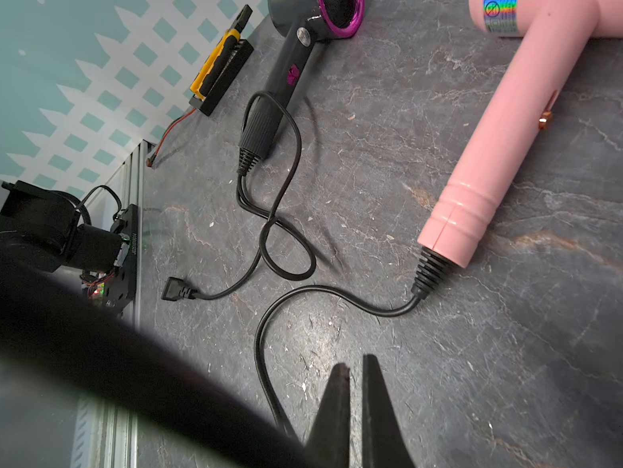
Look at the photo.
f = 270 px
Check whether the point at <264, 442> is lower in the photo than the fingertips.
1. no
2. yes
2
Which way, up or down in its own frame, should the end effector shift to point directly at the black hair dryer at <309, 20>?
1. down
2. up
2
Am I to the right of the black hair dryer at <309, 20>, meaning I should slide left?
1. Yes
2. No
1
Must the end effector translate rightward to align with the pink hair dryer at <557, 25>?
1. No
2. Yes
2
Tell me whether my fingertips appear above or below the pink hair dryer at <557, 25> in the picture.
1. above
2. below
2
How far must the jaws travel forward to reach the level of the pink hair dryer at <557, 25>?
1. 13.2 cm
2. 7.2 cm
1
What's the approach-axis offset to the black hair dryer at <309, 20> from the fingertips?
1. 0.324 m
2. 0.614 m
1
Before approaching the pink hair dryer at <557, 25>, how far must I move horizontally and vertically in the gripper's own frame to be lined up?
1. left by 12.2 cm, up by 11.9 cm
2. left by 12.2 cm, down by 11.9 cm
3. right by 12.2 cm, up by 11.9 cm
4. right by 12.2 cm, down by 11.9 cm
3
